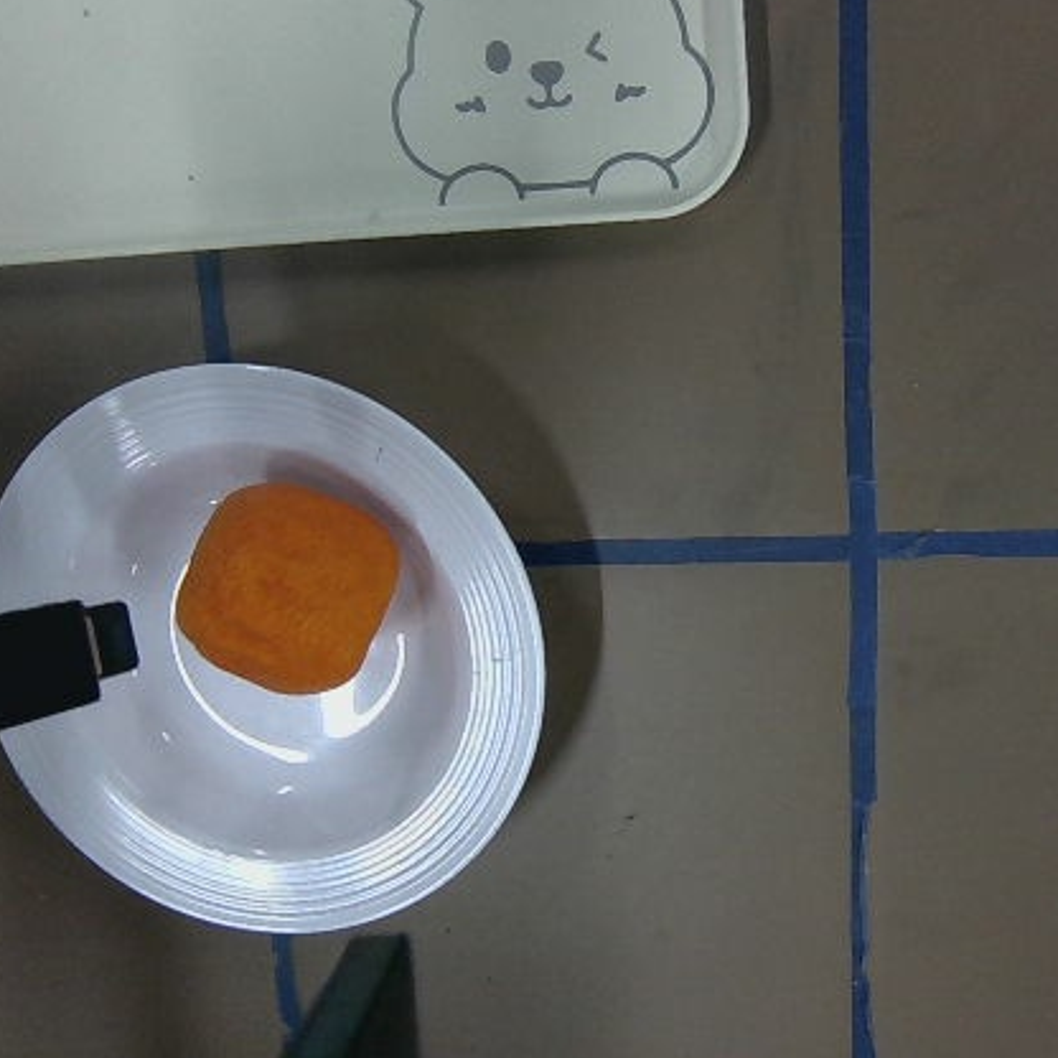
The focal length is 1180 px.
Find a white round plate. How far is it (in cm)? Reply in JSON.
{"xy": [263, 810], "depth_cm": 47.6}
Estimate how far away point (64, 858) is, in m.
0.509
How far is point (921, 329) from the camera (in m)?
0.425
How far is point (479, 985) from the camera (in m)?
0.500
